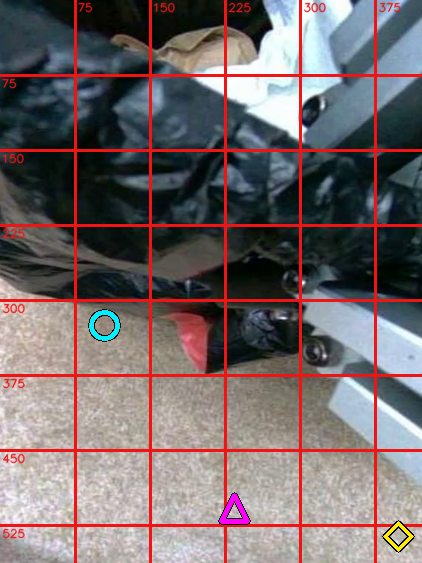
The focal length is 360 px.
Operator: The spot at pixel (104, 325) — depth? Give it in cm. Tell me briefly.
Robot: Around 35.7 centimeters.
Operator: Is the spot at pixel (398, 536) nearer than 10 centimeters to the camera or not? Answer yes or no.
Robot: No.
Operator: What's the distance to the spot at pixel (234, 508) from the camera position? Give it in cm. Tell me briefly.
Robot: Estimated at 28.7 centimeters.
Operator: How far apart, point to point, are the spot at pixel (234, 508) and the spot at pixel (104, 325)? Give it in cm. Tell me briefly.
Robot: roughly 18.4 centimeters
